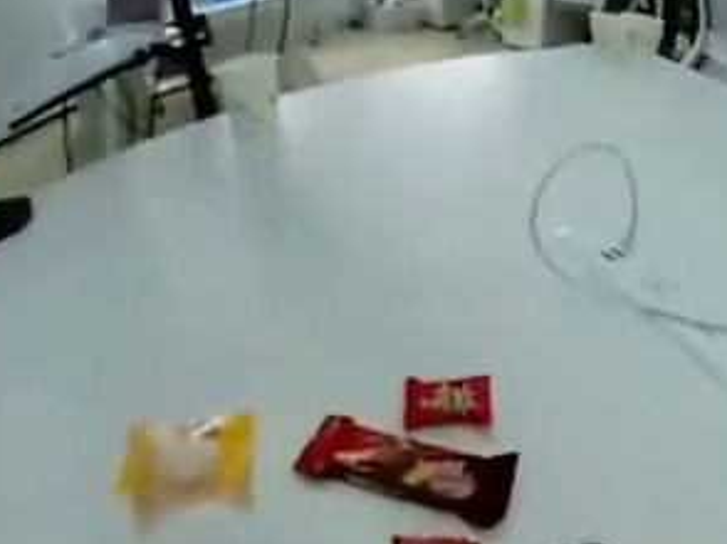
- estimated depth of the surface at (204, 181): 49.0 cm
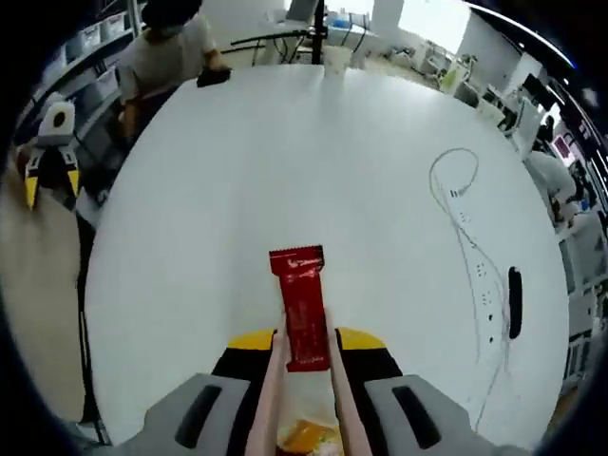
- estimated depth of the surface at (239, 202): 22.5 cm
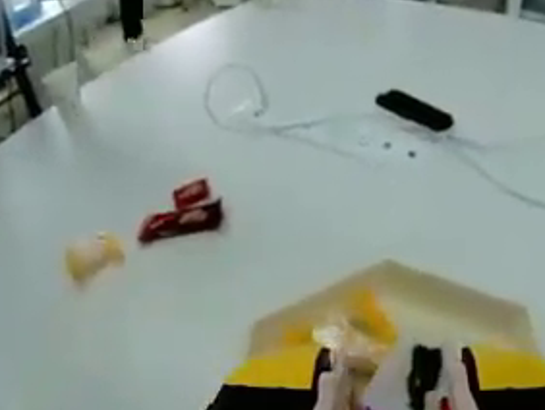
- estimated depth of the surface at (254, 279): 35.8 cm
